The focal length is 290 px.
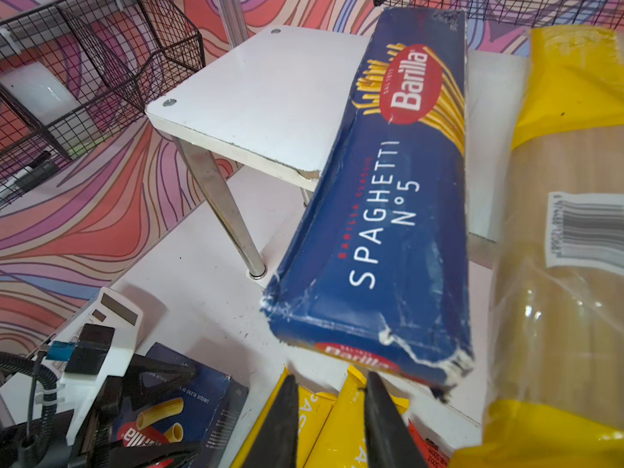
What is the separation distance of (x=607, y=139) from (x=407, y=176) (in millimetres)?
99

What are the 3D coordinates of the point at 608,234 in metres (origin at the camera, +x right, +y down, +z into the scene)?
(0.105, 0.000, 0.096)

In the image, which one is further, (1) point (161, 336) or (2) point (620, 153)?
(1) point (161, 336)

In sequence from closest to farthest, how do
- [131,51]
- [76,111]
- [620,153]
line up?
[620,153], [76,111], [131,51]

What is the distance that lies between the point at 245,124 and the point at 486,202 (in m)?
0.180

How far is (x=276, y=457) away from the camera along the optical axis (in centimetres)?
6.4

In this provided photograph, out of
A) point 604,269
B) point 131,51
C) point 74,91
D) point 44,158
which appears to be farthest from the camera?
point 131,51

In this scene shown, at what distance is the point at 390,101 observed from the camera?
0.487 feet

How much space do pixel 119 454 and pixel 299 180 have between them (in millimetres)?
275

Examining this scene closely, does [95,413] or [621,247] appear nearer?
[621,247]

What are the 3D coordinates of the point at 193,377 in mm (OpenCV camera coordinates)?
(-157, 180, 401)

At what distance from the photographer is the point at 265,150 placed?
0.673 feet

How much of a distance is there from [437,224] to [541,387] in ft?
0.177

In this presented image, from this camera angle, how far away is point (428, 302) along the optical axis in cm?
8.5

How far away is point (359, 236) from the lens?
0.103 metres

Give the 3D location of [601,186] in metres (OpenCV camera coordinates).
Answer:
(0.117, -0.018, 0.110)

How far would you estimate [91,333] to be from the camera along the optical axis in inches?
10.87

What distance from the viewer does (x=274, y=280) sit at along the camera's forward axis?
0.341ft

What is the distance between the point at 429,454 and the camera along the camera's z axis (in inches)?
13.69

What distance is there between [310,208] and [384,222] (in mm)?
32

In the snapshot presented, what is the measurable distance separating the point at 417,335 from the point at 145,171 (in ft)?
2.267

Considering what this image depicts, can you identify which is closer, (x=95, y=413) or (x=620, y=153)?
(x=620, y=153)

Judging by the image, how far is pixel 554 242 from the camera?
103mm
